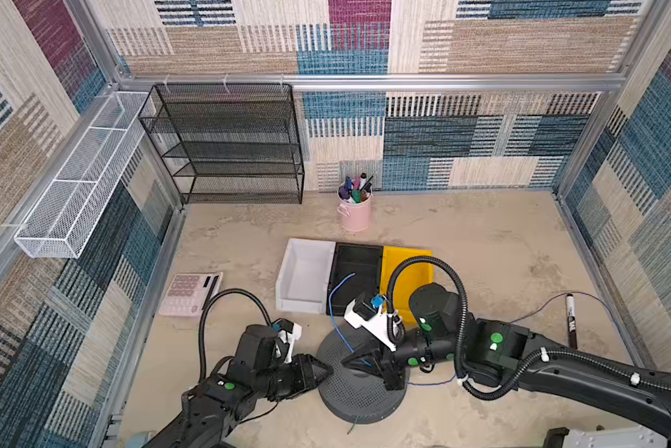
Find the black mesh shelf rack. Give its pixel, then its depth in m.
(223, 143), 1.128 m
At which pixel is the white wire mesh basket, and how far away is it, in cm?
(61, 225), 71.2 cm
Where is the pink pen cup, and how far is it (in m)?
(357, 217), 1.104 m
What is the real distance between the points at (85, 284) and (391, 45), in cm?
84.8
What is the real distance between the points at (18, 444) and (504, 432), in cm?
86.9
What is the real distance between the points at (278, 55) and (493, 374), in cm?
81.4
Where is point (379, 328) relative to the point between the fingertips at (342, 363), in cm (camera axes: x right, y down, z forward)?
5.6, -7.3, -6.9
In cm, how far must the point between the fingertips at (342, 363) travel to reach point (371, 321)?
11.9
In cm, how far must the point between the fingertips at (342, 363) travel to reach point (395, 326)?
12.6
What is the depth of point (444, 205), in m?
1.209
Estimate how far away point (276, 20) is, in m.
0.872
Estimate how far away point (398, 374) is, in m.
0.599
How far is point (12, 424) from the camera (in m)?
0.654
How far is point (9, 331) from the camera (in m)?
0.654
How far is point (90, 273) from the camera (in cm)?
85.4
